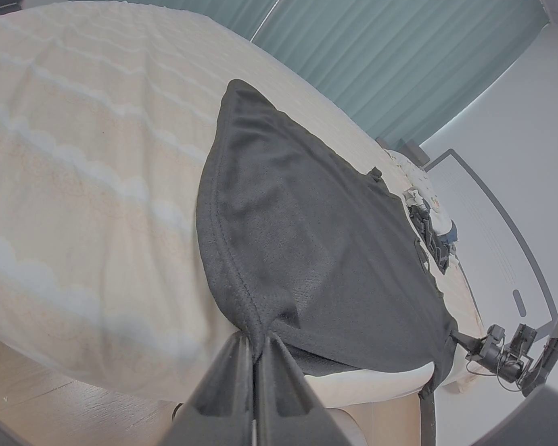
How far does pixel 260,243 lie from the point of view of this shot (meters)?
~0.159 meters
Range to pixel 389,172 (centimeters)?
~92.8 centimeters
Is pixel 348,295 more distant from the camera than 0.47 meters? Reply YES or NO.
NO
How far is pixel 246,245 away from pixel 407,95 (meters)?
~2.094 meters
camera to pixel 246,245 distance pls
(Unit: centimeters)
~14.7 centimeters
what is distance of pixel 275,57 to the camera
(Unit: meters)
~1.305 meters
